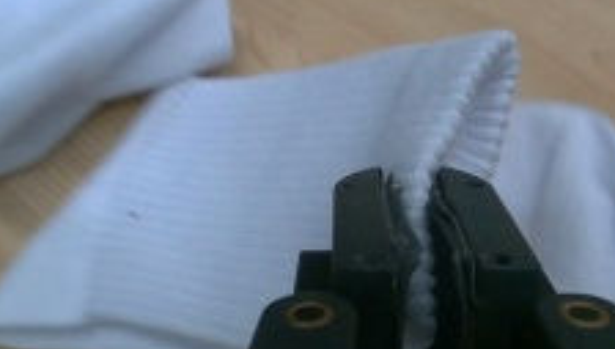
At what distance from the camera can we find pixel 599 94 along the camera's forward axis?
0.537ft

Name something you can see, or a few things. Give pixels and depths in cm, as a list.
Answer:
- ribbed sock (229, 226): 13.7 cm
- bunched sock (50, 6): 20.0 cm

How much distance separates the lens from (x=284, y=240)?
0.127 meters

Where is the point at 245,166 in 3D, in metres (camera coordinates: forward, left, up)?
(0.144, 0.014, 0.002)

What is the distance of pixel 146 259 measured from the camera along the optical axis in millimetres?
141

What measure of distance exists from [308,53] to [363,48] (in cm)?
1.7

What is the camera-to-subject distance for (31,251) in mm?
160

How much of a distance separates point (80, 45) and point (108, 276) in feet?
0.216

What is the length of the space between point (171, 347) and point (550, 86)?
12.4 centimetres

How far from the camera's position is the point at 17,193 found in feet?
0.600

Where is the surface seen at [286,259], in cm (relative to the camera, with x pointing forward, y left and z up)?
(12.5, 0.4, -1.8)

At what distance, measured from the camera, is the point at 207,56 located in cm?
18.1

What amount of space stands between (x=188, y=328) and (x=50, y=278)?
0.146ft

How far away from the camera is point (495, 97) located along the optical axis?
124 millimetres

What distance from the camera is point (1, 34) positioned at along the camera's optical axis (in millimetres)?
201

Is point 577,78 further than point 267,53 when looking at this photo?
No

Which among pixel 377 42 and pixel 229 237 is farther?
pixel 377 42

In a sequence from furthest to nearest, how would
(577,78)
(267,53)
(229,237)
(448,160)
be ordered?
(267,53), (577,78), (229,237), (448,160)
